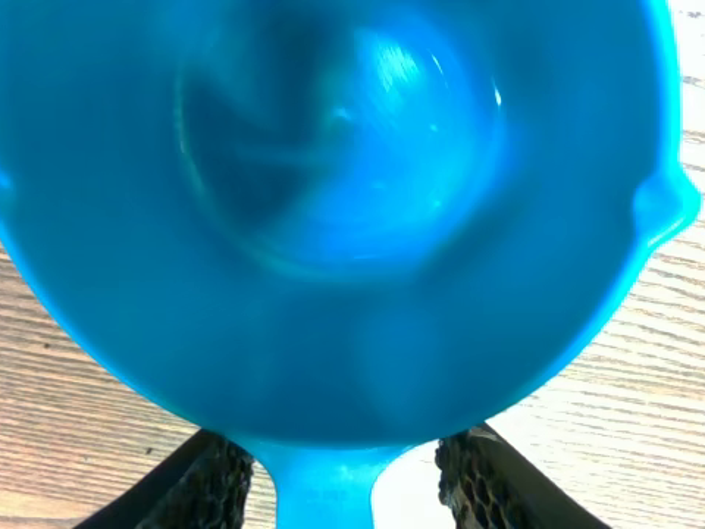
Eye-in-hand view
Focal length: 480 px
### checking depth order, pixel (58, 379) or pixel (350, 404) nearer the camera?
pixel (350, 404)

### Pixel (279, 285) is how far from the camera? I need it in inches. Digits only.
4.2

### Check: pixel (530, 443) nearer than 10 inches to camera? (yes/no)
Yes

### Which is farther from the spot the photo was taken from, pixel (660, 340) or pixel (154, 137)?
pixel (660, 340)

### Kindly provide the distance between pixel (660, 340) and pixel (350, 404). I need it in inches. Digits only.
3.5

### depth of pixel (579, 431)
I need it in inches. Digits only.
5.3

